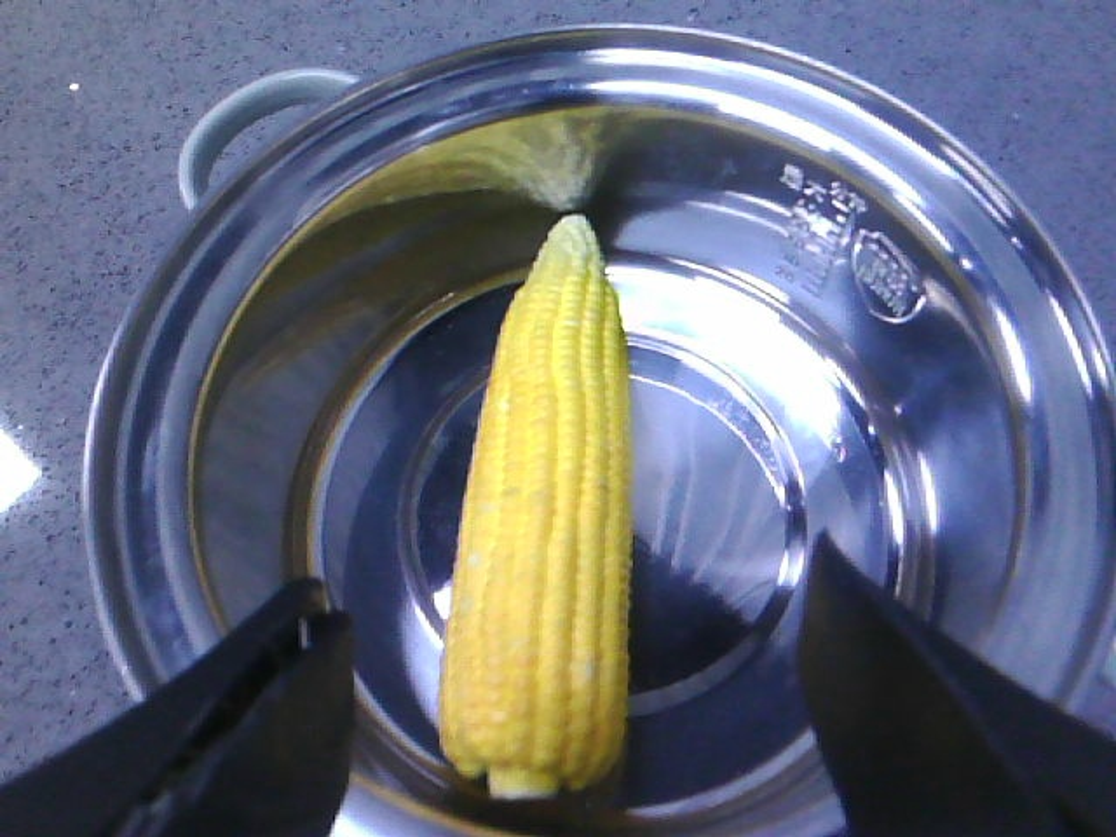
> What is the true length of the corn, not its size in pixels (mm)?
about 169 mm
> To grasp the corn, what opening width is needed (mm)?
about 46 mm
> Which of these two is further from the camera: the corn, the pot?
the pot
> what is distance between the pot at (869, 361) and the corn at (532, 710)
Report lengths in mm.
about 144 mm
